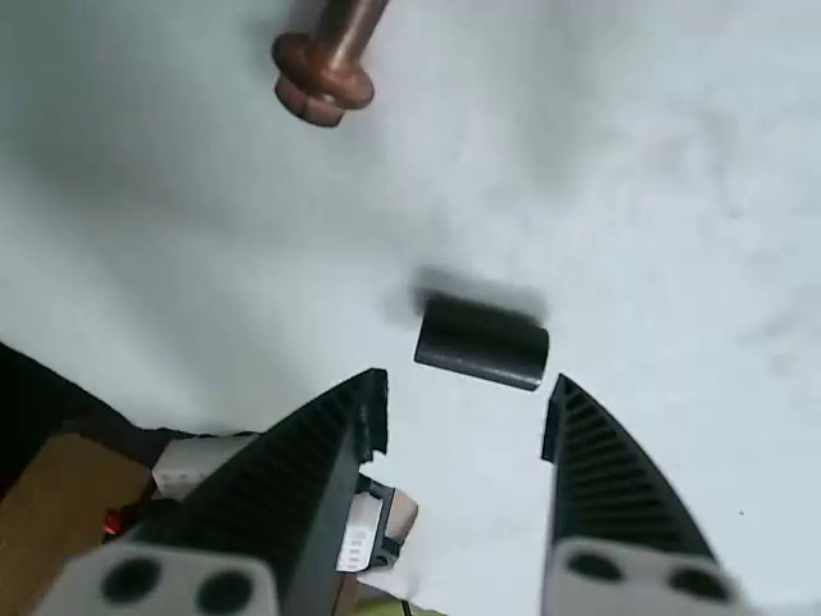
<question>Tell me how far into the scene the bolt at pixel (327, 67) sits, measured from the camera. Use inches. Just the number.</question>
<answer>4.2</answer>
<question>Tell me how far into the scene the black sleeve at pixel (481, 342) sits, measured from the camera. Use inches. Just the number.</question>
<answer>6.2</answer>
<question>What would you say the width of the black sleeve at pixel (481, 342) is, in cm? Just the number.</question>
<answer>2.0</answer>
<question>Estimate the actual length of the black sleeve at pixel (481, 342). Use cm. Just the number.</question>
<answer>3.5</answer>
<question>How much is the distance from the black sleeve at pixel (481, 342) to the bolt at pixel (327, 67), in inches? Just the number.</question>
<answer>3.2</answer>
